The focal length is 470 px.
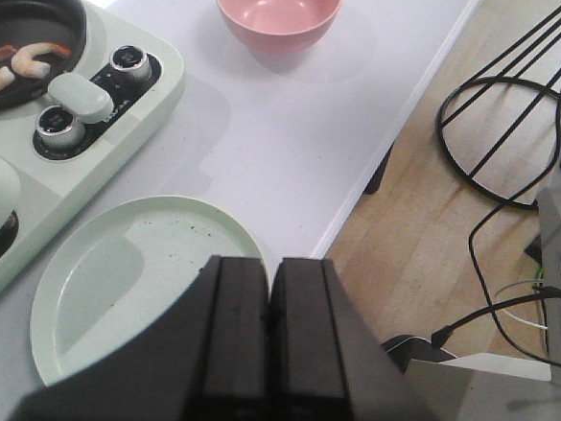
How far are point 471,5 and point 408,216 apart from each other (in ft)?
2.66

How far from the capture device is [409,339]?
1067 millimetres

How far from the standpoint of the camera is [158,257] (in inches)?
15.96

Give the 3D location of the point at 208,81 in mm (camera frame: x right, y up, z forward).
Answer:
(-78, 140, 502)

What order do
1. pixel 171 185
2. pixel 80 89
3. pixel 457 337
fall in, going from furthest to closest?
pixel 457 337, pixel 171 185, pixel 80 89

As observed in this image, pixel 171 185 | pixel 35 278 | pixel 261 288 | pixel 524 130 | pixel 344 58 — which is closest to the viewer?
pixel 261 288

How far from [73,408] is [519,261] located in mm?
1387

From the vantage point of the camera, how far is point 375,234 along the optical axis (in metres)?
1.30

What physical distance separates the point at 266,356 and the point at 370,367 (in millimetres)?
17

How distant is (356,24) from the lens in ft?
1.80

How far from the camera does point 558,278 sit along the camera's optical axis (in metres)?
0.56

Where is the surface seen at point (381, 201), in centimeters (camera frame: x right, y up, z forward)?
(28.6, 2.5, 134.1)

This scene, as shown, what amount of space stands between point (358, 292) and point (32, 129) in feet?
3.16

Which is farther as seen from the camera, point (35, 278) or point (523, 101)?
point (523, 101)

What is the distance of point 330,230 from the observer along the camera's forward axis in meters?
0.43

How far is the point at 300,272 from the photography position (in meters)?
0.11

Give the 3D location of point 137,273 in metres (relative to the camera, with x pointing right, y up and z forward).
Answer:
(-0.120, -0.053, 0.398)

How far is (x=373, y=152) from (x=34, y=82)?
0.32m

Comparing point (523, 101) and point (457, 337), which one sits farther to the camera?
point (523, 101)

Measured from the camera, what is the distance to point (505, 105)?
150.5cm

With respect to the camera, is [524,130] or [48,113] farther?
[524,130]

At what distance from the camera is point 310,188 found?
446 mm

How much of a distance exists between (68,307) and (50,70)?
21.2cm
